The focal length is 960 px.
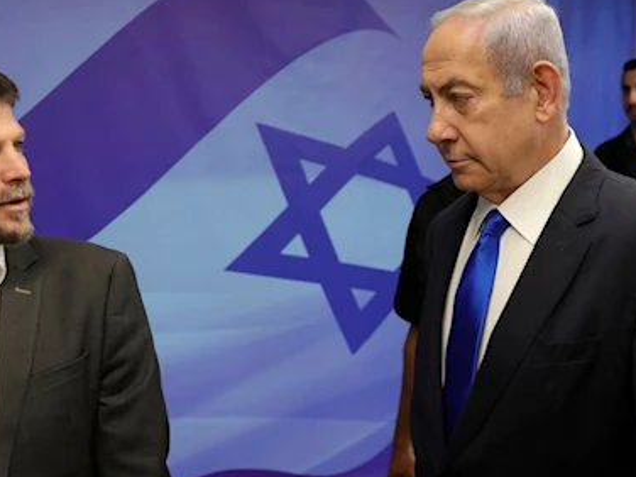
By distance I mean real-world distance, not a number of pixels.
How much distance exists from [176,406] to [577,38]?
2514 mm

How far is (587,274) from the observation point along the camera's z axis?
51.6 inches

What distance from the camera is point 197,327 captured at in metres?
2.73

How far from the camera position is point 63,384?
142 centimetres

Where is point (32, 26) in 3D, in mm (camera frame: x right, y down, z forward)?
(-726, -542, 2397)

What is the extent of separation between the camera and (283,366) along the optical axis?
301cm

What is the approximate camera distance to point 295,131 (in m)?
3.02

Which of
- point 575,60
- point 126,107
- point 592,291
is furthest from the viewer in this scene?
point 575,60

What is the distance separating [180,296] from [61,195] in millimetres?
462

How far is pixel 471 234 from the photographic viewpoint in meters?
1.59

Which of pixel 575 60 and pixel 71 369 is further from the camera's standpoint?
pixel 575 60

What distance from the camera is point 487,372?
4.38 ft

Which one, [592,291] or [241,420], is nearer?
[592,291]

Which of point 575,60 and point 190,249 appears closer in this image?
point 190,249

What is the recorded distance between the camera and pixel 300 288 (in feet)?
9.97

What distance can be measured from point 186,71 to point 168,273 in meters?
0.58

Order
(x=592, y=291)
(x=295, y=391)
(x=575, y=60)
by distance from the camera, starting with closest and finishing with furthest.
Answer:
1. (x=592, y=291)
2. (x=295, y=391)
3. (x=575, y=60)

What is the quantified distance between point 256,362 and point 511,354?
5.47ft

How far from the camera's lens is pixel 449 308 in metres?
1.53

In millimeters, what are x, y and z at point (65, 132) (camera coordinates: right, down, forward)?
(-659, -276, 2455)

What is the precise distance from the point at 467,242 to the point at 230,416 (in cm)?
144

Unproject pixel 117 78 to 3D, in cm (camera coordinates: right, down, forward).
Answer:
(-54, -43, 257)

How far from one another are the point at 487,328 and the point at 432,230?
1.25 feet
